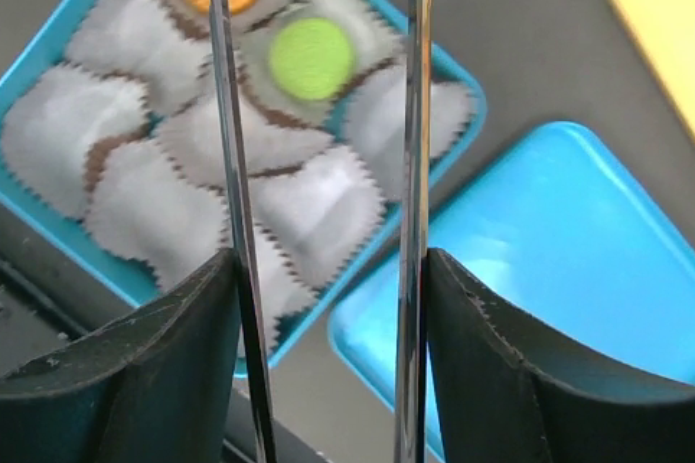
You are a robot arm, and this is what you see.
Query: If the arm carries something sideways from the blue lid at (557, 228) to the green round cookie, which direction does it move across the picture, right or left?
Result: Left
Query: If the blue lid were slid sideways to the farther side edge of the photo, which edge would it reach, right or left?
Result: Left
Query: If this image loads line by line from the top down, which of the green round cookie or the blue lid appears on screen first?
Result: The green round cookie
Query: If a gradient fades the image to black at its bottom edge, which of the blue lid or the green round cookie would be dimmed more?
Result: The blue lid
